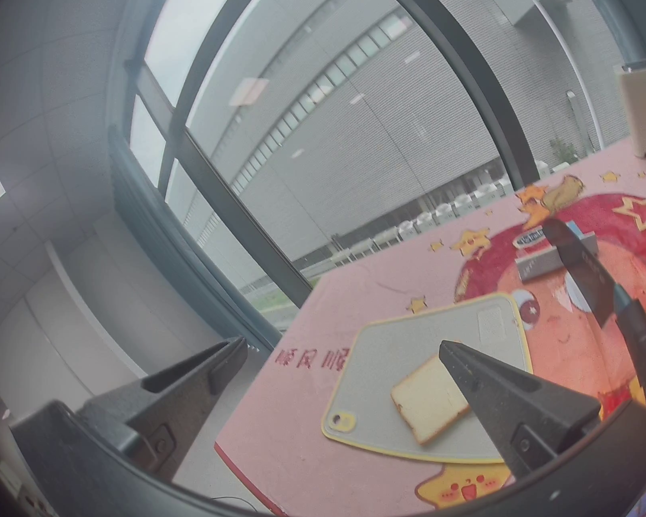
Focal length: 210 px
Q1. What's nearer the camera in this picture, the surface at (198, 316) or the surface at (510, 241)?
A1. The surface at (510, 241)

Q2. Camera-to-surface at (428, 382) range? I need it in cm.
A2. 19.6 cm

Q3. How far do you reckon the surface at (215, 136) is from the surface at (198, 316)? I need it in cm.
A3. 275.2 cm

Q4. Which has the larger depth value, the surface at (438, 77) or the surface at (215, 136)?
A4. The surface at (215, 136)

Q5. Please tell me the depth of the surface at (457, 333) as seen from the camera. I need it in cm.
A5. 22.0 cm

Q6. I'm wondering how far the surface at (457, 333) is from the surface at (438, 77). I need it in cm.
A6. 78.1 cm

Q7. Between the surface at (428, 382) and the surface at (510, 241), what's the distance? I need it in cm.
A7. 24.8 cm

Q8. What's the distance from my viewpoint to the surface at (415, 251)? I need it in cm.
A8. 42.6 cm

